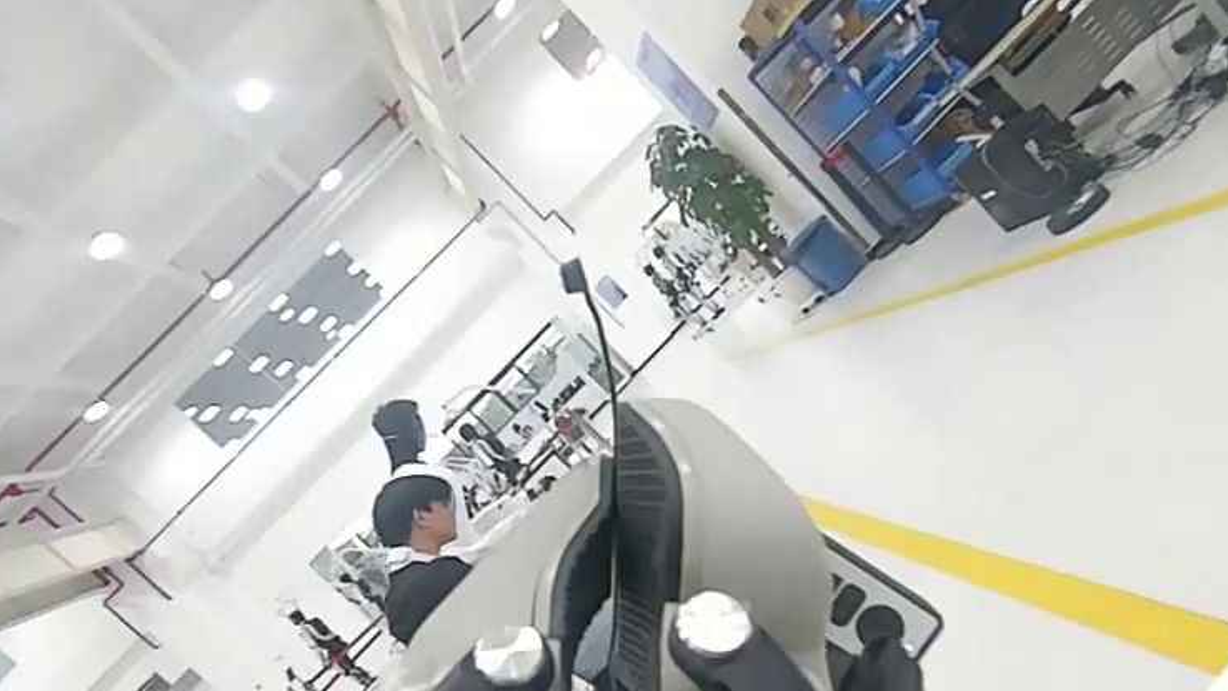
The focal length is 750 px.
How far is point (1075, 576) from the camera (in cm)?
157.3
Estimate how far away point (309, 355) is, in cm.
733.3
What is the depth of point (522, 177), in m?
7.25
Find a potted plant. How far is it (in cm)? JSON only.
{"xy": [712, 190], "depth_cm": 559.1}
